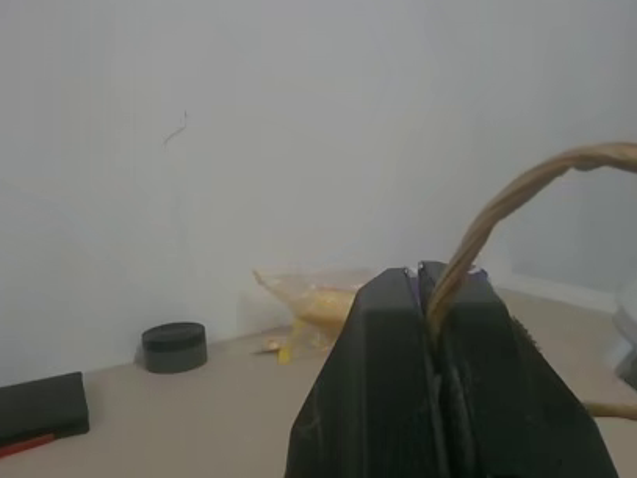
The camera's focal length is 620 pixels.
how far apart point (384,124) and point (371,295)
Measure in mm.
779 millimetres
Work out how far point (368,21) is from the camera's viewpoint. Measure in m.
0.813 metres
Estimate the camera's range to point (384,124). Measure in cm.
83.6 centimetres
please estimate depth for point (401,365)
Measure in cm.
6.5 centimetres
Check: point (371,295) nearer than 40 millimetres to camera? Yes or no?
No
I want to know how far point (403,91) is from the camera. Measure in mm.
844 millimetres
